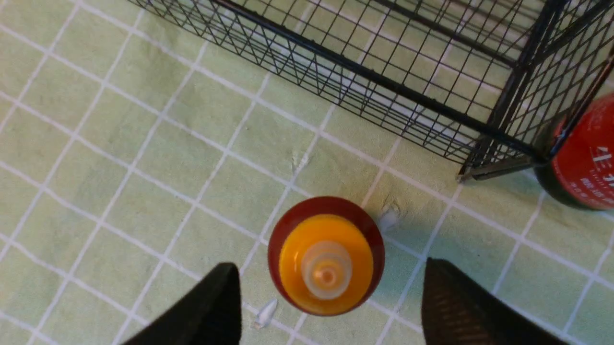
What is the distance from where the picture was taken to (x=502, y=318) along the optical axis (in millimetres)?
83

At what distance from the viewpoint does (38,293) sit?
0.923 feet

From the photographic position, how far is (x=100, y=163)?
0.292 meters

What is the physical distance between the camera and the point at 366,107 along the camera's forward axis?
0.946ft

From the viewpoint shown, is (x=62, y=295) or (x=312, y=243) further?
(x=62, y=295)

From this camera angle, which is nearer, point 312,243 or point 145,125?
point 312,243

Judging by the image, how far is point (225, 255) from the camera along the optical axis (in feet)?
0.917

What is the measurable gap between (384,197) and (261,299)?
0.102 metres

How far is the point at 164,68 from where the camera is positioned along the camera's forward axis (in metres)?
0.299

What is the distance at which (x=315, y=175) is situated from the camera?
282 mm

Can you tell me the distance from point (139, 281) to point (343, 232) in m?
0.195

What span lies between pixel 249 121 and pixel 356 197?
87 millimetres

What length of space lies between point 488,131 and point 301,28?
6.89 inches

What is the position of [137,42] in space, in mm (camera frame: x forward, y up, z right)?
(304, 96, -124)

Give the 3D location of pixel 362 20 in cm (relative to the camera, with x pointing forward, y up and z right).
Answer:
(29.7, 10.9, 3.1)

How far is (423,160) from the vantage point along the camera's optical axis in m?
0.282

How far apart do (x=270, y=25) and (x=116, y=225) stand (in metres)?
0.176

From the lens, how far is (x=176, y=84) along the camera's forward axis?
11.68 inches

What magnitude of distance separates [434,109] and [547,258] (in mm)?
163

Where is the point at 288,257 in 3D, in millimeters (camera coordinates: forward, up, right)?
(136, -24, -9)

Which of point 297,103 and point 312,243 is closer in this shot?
point 312,243
